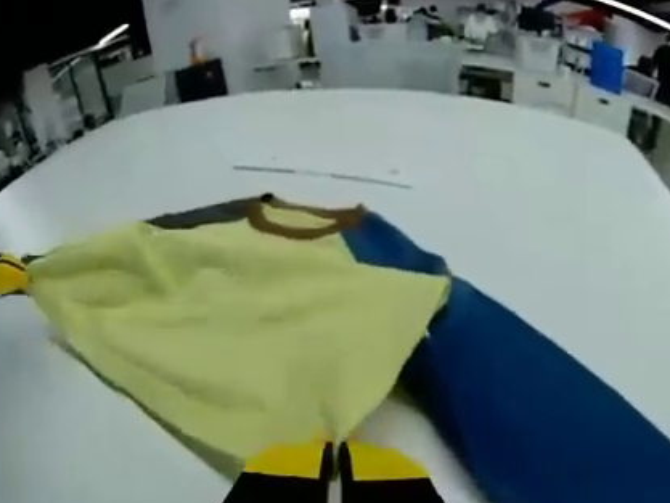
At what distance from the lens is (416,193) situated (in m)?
0.39

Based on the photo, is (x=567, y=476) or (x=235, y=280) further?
(x=235, y=280)

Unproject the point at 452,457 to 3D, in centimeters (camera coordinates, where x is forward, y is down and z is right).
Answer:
(15.6, 11.2, 6.6)

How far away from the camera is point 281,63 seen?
2.48 meters

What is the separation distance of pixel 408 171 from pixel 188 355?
13.93 inches

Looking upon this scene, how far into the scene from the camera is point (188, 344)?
0.694 feet

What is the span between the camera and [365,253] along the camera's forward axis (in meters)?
0.29

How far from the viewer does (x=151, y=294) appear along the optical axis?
26.3 centimetres

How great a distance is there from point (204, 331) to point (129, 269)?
4.45 inches

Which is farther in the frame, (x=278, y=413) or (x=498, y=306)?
(x=498, y=306)

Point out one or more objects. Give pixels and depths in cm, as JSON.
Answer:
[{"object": "brown collar", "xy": [304, 216], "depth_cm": 35.8}, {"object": "blue sleeve", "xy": [567, 431], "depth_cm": 14.7}]

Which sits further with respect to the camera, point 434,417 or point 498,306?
point 498,306

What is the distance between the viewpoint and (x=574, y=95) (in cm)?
156.1

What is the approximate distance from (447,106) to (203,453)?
791 mm

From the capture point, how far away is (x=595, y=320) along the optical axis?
0.21 meters

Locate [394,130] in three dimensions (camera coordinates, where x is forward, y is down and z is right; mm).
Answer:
(581, -217, 106)

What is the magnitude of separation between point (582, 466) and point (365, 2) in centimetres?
577.2

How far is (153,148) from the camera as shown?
72.6 cm
